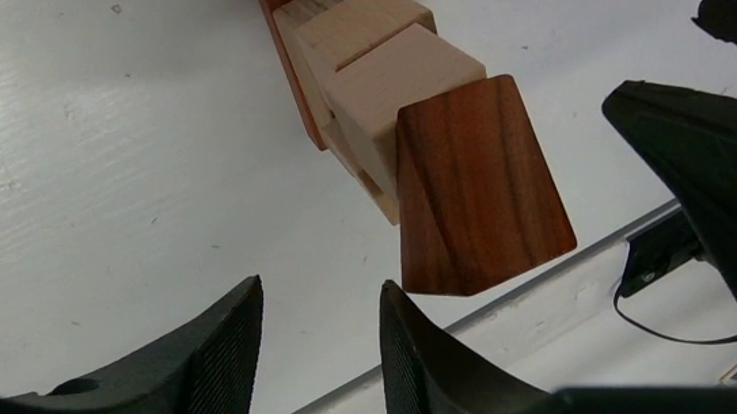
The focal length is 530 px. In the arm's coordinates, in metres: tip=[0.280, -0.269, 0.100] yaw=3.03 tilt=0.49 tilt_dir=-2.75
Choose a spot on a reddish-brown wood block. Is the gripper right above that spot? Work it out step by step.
Reddish-brown wood block: at (483, 216)
Going straight down, the gripper lands at: (228, 138)
Offset right in the picture ~ 0.026 m
Offset up in the picture ~ 0.038 m (measured parallel to the ground, though from here the point appears below the landing spot)
Picture right, in the arm's axes = (cos(yaw), sin(yaw)) = (cos(3.03), sin(3.03)) = (-0.994, 0.111)
Picture up, in the arm's axes = (-sin(yaw), cos(yaw)) = (-0.111, -0.994)
Move = offset right * picture right + offset up * picture up = 0.026 * (-0.994, 0.111) + 0.038 * (-0.111, -0.994) = (-0.030, -0.035) m
Target = tip + move = (0.280, -0.269) + (-0.030, -0.035) = (0.250, -0.304) m
Length of the move = sqrt((-0.030)**2 + (-0.035)**2) = 0.046 m
Lined up (within 0.02 m)? 0.046 >= 0.02, so no
